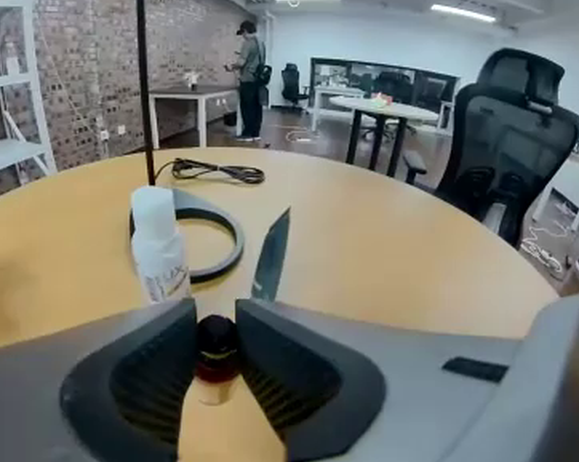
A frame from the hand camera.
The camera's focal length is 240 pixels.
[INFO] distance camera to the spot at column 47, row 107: 108.5 cm.
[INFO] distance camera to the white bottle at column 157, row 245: 14.2 cm.
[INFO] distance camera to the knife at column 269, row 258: 20.4 cm.
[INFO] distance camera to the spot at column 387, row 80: 395.9 cm.
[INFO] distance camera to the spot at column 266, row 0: 362.5 cm.
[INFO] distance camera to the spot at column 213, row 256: 29.6 cm.
